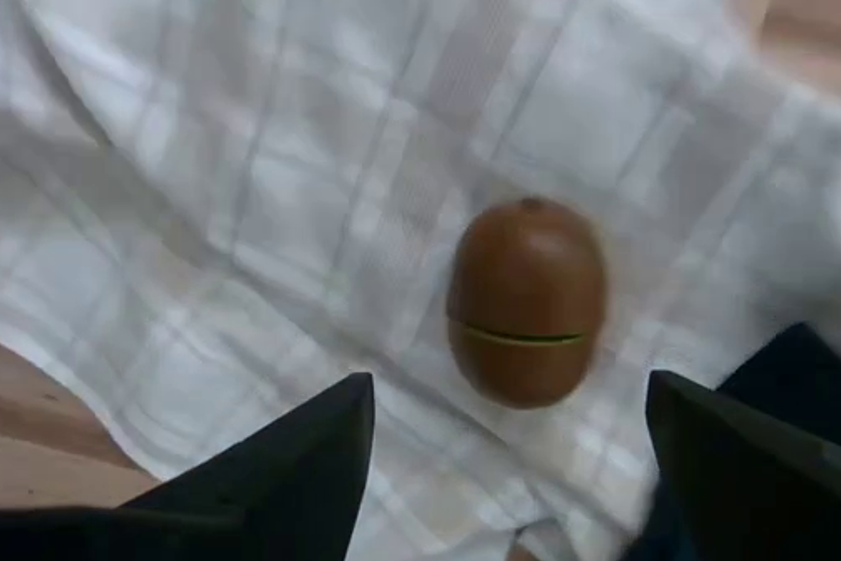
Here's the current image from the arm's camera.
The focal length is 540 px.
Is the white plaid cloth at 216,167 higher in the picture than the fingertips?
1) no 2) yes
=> 2)
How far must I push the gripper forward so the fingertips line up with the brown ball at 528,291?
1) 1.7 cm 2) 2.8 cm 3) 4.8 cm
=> 3)
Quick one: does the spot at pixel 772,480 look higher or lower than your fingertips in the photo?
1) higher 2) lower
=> 2)
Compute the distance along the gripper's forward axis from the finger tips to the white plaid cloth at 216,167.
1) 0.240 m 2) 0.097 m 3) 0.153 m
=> 2)
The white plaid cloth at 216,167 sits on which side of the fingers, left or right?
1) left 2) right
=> 1)
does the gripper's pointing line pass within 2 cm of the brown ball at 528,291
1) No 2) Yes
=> 2)
